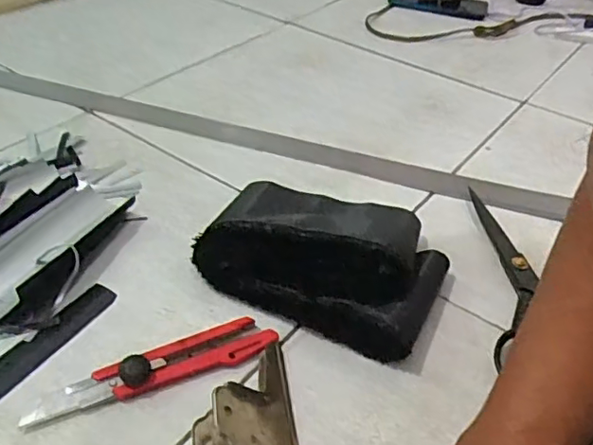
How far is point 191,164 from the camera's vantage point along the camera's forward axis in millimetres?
628

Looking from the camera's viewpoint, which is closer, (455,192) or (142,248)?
(142,248)

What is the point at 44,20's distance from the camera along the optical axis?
0.87 metres

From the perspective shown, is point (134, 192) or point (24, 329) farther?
point (134, 192)

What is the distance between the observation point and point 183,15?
3.059 ft

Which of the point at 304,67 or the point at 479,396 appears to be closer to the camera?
the point at 479,396

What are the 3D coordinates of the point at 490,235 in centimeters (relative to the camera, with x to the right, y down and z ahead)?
(18.4, 1.2, 55.9)

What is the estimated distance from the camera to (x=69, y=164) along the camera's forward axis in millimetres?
588

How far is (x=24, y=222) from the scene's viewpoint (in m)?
0.50

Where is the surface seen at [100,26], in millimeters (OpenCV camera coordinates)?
(-303, -303, 897)

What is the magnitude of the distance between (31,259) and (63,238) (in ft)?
0.12

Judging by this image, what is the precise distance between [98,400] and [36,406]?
0.136 ft

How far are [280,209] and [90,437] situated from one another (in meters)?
0.23

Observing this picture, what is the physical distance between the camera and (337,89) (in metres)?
0.75

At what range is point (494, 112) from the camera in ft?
2.50

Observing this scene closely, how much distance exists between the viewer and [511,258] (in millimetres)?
518

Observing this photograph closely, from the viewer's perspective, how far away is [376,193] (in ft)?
2.01

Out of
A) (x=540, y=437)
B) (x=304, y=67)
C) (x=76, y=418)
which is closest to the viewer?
(x=540, y=437)

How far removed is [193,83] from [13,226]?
12.92 inches

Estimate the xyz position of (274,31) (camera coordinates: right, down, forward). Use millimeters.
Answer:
(-34, -292, 889)

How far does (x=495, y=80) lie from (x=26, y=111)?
623 millimetres

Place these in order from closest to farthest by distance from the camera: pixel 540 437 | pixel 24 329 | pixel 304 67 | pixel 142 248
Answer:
pixel 540 437 < pixel 24 329 < pixel 142 248 < pixel 304 67
